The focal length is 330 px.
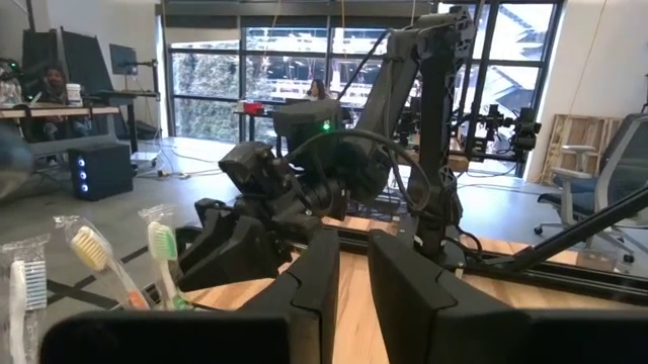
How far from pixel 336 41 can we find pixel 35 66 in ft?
10.67

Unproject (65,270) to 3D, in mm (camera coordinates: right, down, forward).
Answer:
(-1587, 520, 1970)

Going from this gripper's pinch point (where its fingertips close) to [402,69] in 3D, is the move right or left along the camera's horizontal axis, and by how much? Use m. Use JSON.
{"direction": "right", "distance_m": 0.089}

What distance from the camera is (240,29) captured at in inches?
183.93

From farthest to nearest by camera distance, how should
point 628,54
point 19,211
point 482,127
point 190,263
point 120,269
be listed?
point 628,54 → point 19,211 → point 482,127 → point 190,263 → point 120,269

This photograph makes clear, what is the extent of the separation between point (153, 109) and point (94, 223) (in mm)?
2766

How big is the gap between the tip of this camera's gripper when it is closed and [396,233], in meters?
0.61

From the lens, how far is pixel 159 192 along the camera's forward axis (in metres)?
3.37

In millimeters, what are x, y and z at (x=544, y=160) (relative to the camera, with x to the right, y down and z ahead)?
(2631, -300, 3917)

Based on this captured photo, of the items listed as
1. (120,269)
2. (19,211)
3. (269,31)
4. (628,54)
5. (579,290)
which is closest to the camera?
(120,269)

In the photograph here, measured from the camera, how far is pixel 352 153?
377mm

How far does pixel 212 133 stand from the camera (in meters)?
5.16

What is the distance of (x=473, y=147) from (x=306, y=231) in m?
2.17

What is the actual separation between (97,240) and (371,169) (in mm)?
276

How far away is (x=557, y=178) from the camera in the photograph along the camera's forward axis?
86.21 inches

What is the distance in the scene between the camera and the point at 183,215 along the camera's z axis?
9.358 ft

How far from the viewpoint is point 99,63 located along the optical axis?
3579 millimetres

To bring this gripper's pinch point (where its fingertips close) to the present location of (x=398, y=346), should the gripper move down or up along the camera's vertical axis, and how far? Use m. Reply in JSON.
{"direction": "down", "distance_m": 0.019}

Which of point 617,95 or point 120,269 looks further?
point 617,95

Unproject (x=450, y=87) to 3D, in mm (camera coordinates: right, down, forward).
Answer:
(188, -148, 494)

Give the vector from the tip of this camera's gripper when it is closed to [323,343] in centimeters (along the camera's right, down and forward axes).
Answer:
(-1.1, 0.9, -5.1)

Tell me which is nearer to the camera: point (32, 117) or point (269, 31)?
point (32, 117)

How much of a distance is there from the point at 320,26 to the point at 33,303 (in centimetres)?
467.5

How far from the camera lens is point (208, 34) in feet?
15.86

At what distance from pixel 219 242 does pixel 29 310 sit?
0.464 ft

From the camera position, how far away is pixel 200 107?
5092 mm

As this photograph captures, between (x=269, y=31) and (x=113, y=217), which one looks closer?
(x=113, y=217)
